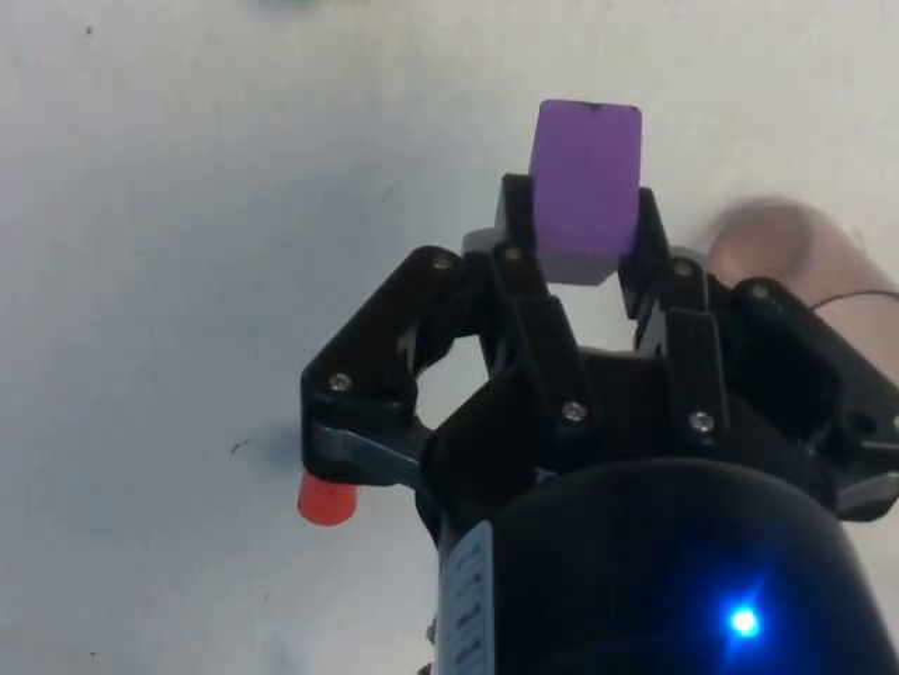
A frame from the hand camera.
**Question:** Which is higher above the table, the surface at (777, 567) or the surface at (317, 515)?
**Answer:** The surface at (777, 567)

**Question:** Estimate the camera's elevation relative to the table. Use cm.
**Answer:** ~36.4 centimeters

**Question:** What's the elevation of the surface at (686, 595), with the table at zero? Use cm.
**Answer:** ~29.5 centimeters

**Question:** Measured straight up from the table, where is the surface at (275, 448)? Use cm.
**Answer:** ~0.0 centimeters

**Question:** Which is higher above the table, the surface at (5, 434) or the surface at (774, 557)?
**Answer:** The surface at (774, 557)

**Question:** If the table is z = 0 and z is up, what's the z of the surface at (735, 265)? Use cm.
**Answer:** ~1.9 centimeters

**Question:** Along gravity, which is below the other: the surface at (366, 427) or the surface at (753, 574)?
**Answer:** The surface at (366, 427)

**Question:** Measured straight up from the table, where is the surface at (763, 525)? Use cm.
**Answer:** ~28.4 centimeters

